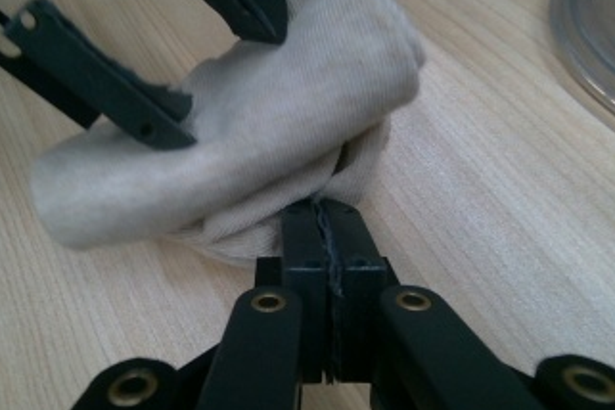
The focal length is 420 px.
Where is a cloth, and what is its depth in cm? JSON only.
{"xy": [297, 98], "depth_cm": 8.1}
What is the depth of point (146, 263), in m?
0.119
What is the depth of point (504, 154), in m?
0.116
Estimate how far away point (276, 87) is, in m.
0.083
